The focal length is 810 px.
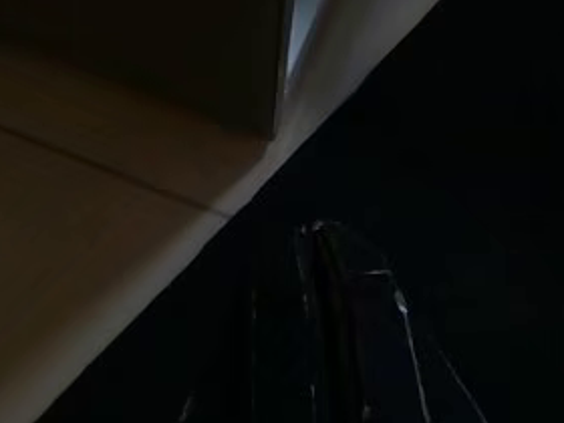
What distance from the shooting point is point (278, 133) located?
681mm

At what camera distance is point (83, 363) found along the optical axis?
64.8 centimetres

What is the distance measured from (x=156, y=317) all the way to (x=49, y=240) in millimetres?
111

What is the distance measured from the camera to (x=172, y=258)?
66.0cm

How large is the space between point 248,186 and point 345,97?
114mm

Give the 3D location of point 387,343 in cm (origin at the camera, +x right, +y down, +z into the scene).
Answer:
(1.0, 1.2, 7.8)

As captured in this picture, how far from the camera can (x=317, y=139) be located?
2.235 ft

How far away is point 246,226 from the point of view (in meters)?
0.668

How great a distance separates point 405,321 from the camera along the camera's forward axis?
80mm

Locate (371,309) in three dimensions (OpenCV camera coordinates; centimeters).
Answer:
(0.9, 1.0, 8.1)

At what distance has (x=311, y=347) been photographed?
0.259 ft

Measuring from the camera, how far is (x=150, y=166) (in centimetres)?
67.7

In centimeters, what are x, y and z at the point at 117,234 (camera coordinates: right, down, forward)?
(-13.5, 1.9, 66.6)

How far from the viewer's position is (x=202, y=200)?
670 millimetres

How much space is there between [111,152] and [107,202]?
0.044 metres

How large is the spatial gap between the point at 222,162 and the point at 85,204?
12.0 cm
